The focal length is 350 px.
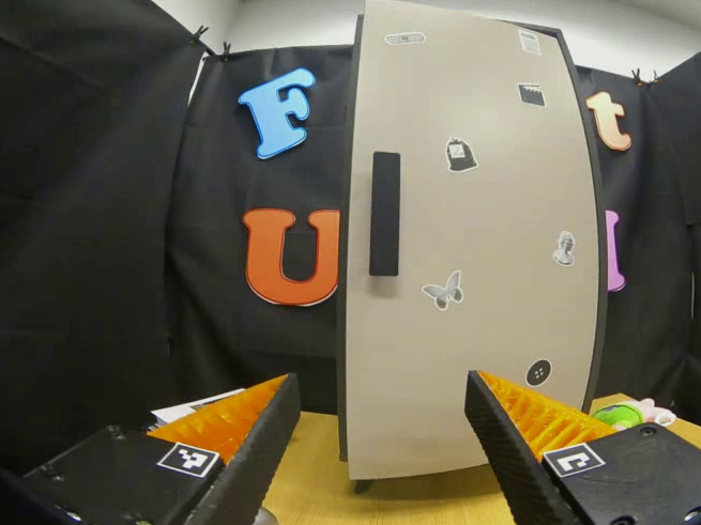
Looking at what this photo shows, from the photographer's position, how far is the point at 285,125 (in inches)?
38.62

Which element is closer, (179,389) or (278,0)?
(179,389)

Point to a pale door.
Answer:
(474, 247)

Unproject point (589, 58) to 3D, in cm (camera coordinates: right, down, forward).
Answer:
(117.7, -114.3, 110.3)

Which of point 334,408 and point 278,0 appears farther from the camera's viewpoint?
point 278,0

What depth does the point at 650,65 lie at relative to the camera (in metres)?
1.017

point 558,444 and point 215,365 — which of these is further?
point 215,365

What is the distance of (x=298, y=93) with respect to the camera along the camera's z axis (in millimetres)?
989

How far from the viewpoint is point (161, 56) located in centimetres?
78.6

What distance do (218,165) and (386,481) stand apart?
40.44 inches

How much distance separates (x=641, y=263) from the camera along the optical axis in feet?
2.665

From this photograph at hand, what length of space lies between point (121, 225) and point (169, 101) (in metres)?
0.461

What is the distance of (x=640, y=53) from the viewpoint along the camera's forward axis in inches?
40.54

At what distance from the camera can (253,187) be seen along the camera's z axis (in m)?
0.966

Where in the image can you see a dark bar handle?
(384, 213)

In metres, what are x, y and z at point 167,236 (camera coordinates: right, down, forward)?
(-0.546, -0.071, 0.913)

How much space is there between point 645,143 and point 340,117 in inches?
44.14

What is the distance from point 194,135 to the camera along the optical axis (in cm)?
94.9

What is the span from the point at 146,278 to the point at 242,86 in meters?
0.787
